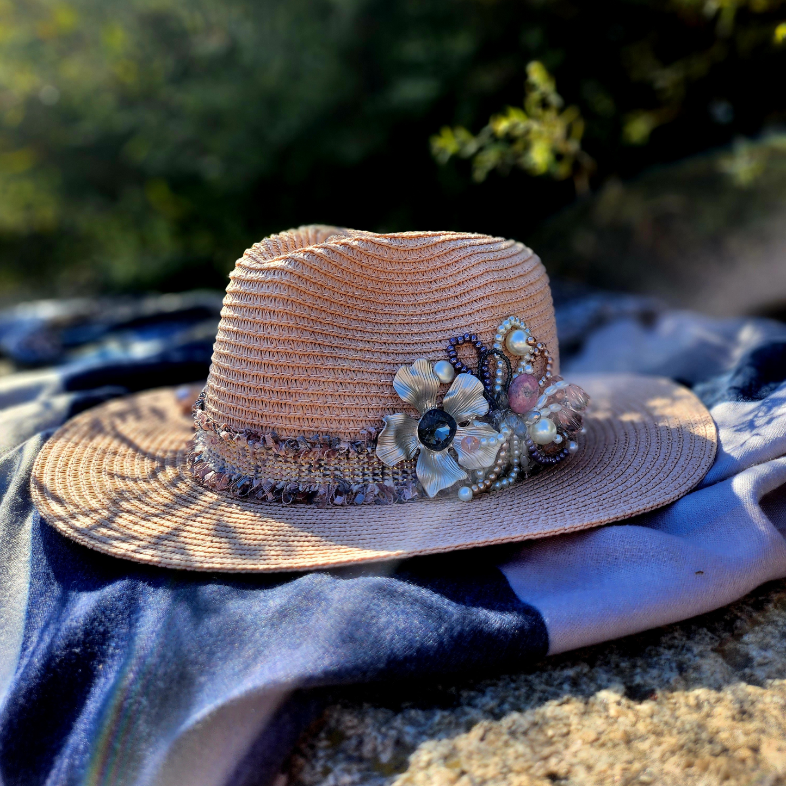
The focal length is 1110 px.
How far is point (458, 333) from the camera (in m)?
0.58
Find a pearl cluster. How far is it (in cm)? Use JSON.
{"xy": [515, 425], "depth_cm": 58.6}
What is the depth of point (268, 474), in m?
0.59
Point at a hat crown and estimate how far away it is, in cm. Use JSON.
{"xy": [358, 323], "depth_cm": 58.2}
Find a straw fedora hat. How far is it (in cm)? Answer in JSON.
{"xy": [371, 420], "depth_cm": 57.8}
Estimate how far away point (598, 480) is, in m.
0.58
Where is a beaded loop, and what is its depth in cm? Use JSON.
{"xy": [496, 383], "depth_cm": 58.0}
